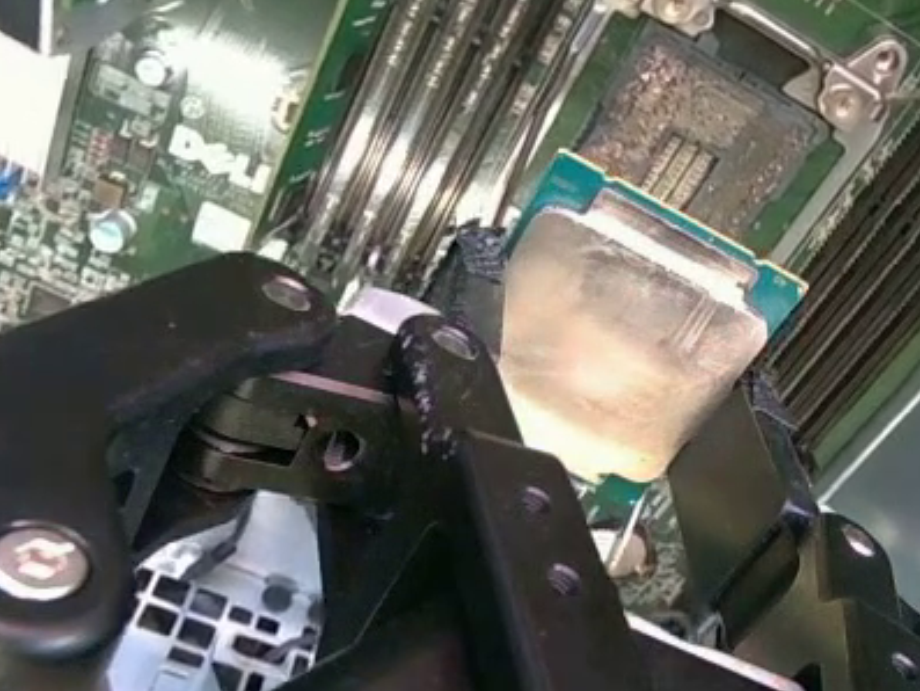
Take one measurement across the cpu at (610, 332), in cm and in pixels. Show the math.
Physical size ~ 4.1 cm
Opposite edges: (504, 271), (721, 396)
Apparent size = sqrt((721 - 504)**2 + (396 - 271)**2) = 250 px
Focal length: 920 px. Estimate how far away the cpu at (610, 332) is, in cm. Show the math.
Distance from the camera = focal length * physical size / apparent size = 920 * 4.1 / 250 = 15.1 cm
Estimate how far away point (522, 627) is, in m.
0.071
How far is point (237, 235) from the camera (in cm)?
23.8
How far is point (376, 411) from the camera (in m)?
0.106
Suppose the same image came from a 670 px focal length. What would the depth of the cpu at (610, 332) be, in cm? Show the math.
Distance from the camera = focal length * physical size / apparent size = 670 * 4.1 / 250 = 11.0 cm
